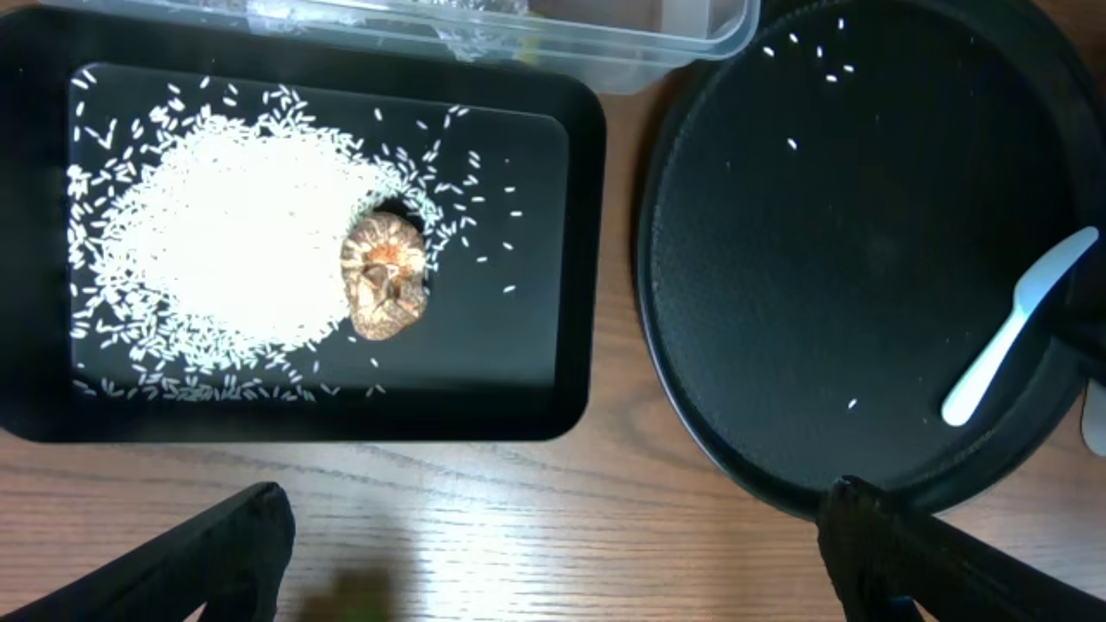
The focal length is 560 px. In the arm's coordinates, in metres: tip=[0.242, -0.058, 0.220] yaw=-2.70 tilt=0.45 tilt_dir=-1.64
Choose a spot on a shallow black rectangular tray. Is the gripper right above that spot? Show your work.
Shallow black rectangular tray: at (486, 379)
Spot straight below the gripper: (462, 342)
Error right in the picture ~ 0.013 m
Error up in the picture ~ -0.022 m
Picture right, in the arm's axes = (cos(yaw), sin(yaw)) = (cos(-2.70), sin(-2.70)) = (-0.904, -0.427)
Picture up, in the arm's axes = (-sin(yaw), cos(yaw)) = (0.427, -0.904)
Move = error right * picture right + error up * picture up = 0.013 * (-0.904, -0.427) + (-0.022) * (0.427, -0.904) = (-0.021, 0.014) m
Goal = tip + move = (0.242, -0.058) + (-0.021, 0.014) = (0.221, -0.044) m
Distance to move = sqrt((-0.021)**2 + 0.014**2) = 0.025 m
Lined up (within 0.02 m)? 0.025 >= 0.02, so no
